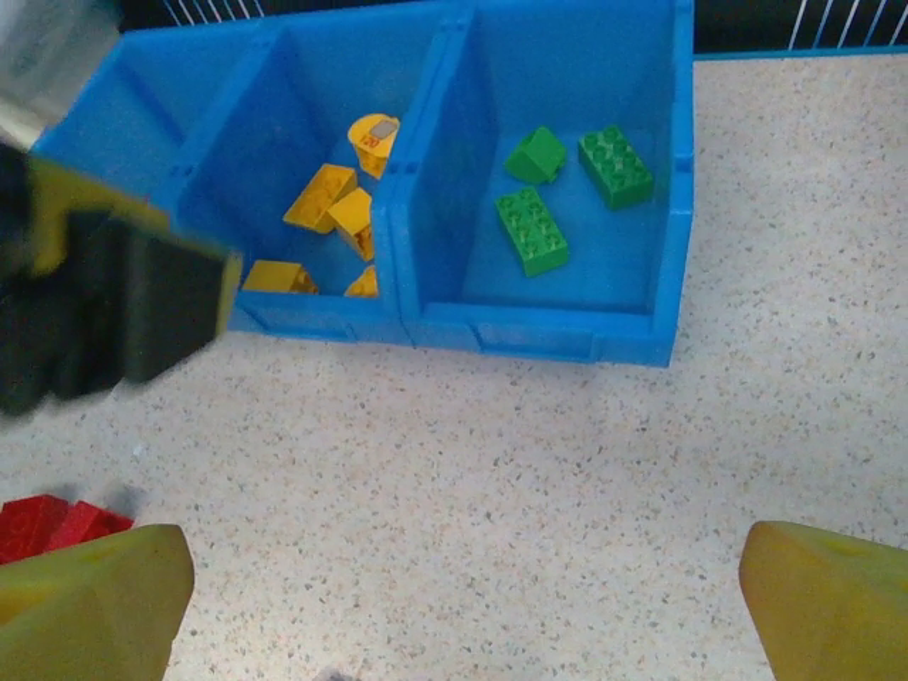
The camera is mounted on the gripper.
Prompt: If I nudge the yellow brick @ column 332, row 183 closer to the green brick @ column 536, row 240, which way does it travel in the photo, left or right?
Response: right

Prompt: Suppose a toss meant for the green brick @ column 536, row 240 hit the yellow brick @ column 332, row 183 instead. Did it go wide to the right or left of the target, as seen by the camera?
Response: left

